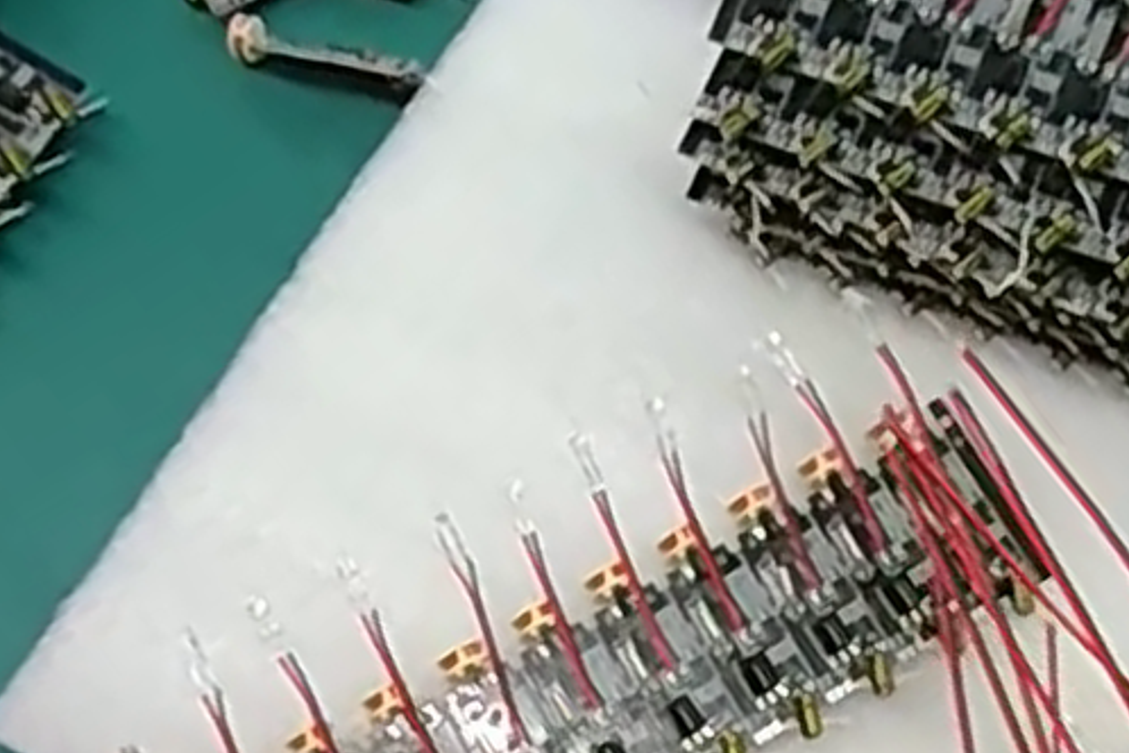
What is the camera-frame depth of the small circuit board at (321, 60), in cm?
33.9
